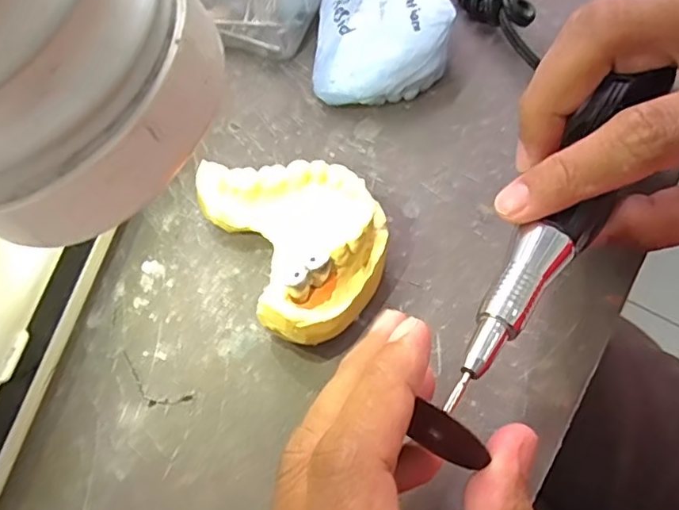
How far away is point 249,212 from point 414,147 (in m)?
0.080

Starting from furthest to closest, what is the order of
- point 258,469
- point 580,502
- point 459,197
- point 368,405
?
point 580,502 > point 459,197 > point 258,469 > point 368,405

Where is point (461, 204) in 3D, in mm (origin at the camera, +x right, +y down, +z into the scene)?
(50, -21, 236)

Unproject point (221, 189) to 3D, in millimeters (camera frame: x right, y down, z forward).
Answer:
(-42, -23, 214)

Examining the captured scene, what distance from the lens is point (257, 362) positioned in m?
0.207

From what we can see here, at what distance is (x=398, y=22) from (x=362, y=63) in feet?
0.080

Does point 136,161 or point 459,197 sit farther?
point 459,197

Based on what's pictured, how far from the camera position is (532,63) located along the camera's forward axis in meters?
0.262

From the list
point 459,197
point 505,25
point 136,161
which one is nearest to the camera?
point 136,161

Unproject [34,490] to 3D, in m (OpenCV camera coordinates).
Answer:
(-0.096, 0.074, 0.187)

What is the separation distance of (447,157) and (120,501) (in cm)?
17.6

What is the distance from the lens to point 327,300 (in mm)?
195

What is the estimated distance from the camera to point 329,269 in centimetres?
19.3

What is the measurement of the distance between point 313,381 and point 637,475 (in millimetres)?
337

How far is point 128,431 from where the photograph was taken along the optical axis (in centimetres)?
19.5

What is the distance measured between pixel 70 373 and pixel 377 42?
0.170 metres

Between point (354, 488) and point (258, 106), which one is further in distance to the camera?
point (258, 106)

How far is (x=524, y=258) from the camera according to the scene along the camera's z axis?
172 millimetres

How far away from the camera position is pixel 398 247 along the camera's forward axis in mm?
228

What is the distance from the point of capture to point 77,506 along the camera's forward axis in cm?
18.5

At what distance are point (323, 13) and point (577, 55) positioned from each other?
5.18 inches

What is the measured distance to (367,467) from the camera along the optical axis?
0.382 ft

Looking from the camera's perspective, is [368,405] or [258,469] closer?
[368,405]
